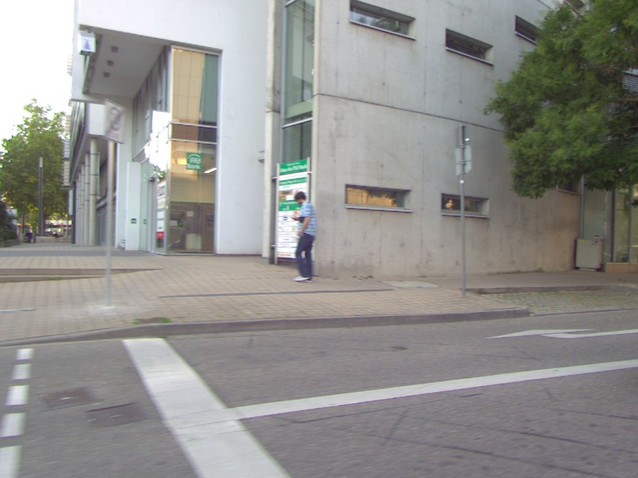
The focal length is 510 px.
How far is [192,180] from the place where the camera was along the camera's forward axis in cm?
2192

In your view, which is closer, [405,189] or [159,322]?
[159,322]

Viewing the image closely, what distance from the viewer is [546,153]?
11718mm

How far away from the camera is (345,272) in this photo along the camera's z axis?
1246 centimetres

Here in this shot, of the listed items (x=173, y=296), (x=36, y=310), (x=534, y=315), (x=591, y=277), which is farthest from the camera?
(x=591, y=277)

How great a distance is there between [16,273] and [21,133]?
77.1 m

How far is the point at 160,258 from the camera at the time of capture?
1430 cm

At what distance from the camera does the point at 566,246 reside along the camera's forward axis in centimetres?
1923

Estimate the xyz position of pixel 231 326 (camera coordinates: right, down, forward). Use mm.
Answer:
(-1266, 1209, 7258)

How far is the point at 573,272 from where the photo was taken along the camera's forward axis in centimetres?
1760

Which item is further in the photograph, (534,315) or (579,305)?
(579,305)

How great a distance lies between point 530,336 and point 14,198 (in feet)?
263

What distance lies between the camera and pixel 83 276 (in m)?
10.8

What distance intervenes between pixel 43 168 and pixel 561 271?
75860 mm

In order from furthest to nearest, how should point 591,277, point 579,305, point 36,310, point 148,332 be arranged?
point 591,277, point 579,305, point 36,310, point 148,332

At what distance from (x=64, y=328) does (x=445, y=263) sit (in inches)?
408

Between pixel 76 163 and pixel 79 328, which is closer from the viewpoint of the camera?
pixel 79 328

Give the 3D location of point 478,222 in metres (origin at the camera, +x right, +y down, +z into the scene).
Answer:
(4.62, -0.45, 15.19)

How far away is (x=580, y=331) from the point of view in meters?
8.63

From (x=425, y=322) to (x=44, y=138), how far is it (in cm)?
8107

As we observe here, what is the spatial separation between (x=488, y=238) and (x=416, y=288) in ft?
16.6

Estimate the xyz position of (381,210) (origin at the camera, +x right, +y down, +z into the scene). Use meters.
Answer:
(1.57, -0.69, 13.01)

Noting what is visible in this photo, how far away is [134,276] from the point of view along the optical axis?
1083cm
